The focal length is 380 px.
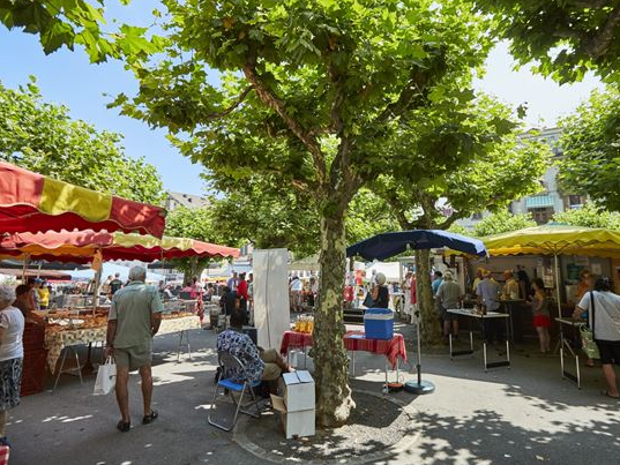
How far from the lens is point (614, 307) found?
5845 mm

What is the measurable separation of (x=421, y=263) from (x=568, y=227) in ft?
11.7

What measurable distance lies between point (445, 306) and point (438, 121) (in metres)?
7.05

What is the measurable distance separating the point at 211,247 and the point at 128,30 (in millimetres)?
7731

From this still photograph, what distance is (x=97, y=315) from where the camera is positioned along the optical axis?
32.7 ft

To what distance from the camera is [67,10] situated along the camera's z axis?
10.8 ft

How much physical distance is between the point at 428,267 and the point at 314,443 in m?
6.89

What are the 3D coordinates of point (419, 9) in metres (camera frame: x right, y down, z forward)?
(1.51, -3.05, 5.22)

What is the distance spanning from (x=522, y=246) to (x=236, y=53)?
8.10m

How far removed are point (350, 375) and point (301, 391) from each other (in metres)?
3.06

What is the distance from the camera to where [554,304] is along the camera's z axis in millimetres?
10564

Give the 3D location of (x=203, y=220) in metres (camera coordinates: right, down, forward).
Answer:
(-8.08, -0.88, 29.80)

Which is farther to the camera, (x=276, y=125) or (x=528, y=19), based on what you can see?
(x=276, y=125)

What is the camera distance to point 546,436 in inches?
178

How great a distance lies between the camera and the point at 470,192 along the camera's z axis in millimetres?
9870

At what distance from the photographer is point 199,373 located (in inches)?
319

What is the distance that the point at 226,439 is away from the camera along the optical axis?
475cm

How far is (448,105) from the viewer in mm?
4704

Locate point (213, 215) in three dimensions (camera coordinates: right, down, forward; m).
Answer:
(-4.69, -0.84, 18.96)

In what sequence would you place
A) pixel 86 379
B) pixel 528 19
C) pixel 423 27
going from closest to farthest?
pixel 528 19 < pixel 423 27 < pixel 86 379

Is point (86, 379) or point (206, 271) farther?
point (206, 271)

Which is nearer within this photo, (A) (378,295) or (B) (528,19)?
(B) (528,19)

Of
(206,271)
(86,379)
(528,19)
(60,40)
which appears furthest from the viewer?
(206,271)
